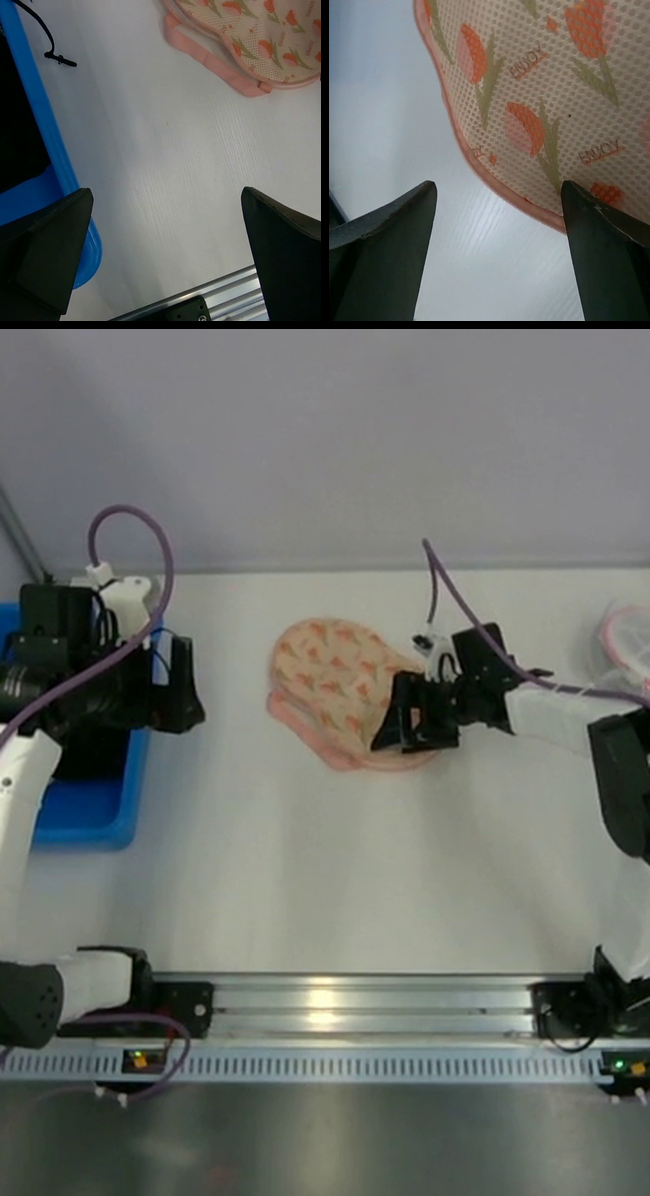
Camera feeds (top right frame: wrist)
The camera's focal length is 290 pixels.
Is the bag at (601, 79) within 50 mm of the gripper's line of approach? no
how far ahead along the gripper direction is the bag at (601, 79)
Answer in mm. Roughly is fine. 23
